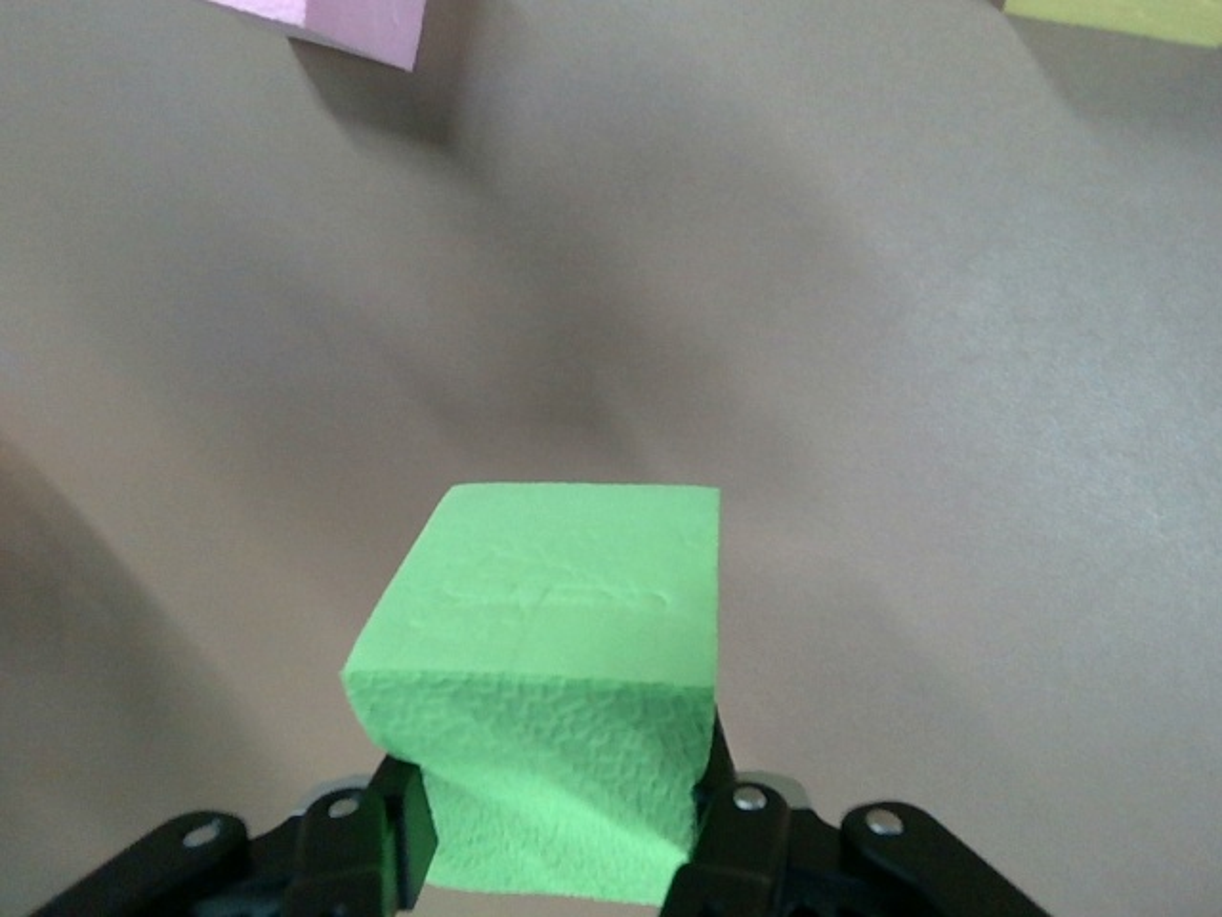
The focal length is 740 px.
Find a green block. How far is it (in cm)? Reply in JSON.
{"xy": [531, 660], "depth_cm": 11.0}
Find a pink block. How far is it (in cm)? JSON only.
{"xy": [379, 29], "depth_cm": 25.4}
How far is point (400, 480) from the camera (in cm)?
32.8
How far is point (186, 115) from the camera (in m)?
0.311
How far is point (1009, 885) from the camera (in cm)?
9.3
